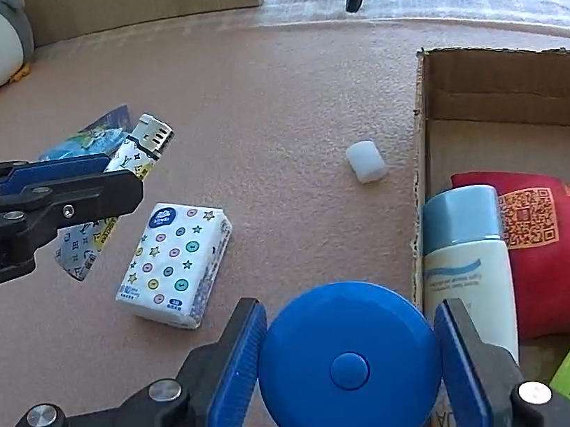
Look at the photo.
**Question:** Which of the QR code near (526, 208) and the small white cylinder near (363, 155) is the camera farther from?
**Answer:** The small white cylinder.

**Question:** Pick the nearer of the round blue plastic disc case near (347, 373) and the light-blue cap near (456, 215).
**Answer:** The round blue plastic disc case.

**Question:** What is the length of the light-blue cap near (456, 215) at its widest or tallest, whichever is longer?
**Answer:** ~4.0 cm.

